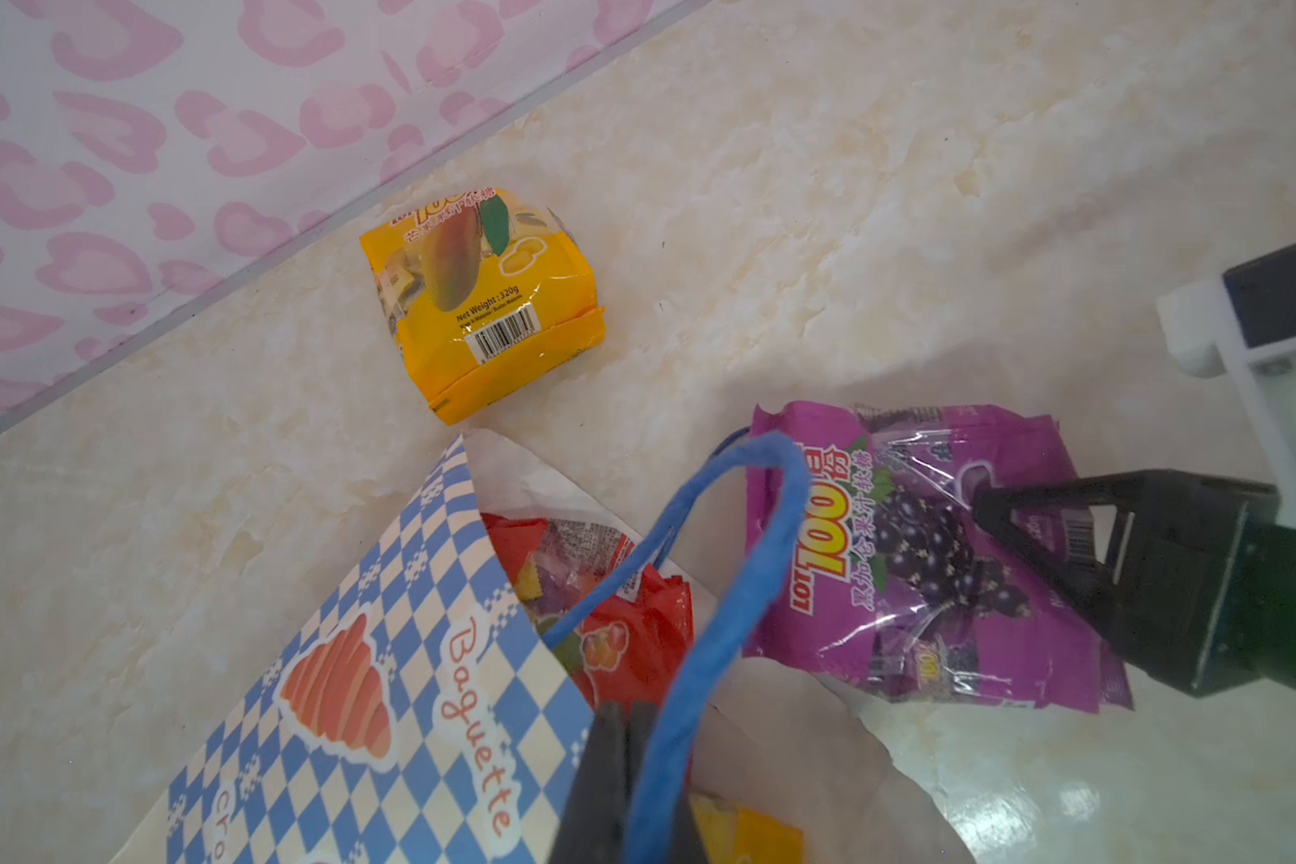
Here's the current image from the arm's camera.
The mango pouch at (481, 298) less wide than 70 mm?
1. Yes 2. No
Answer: 2
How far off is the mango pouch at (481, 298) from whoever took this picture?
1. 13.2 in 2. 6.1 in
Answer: 1
